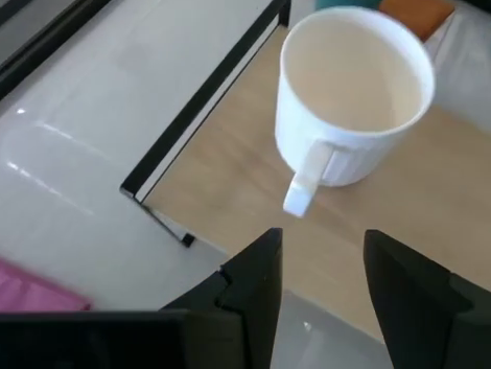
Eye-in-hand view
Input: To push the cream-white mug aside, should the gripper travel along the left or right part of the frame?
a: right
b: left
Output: a
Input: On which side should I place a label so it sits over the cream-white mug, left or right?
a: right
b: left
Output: a
